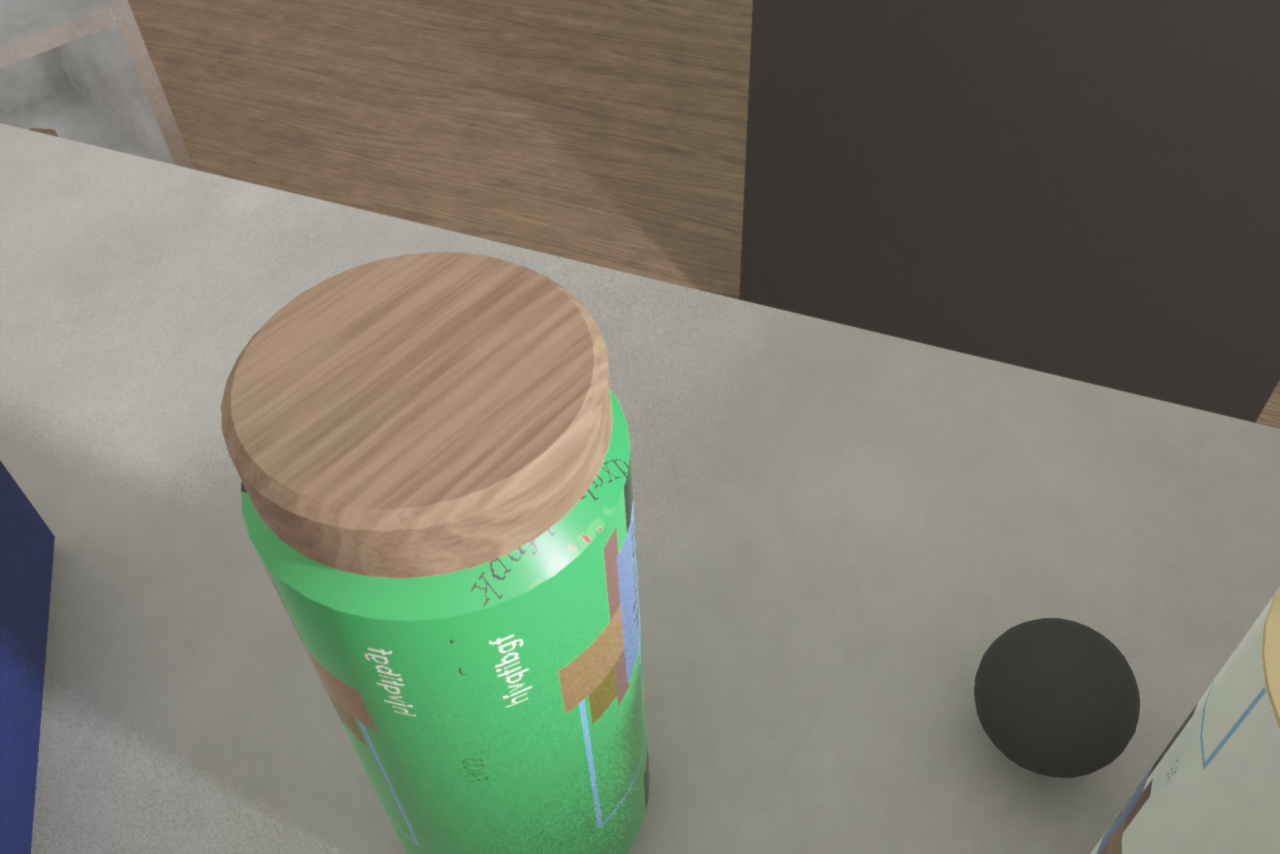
The spot at column 510, row 815 is at a depth of 20.8cm.
Looking through the camera, the spot at column 289, row 332 is about 16.8cm away.
Relative to the camera, the spot at column 851, row 290 is deeper than the ball near column 1057, row 697 by 122.3cm.
The camera's distance to the jar near column 455, row 546 comes out to 15.0cm.
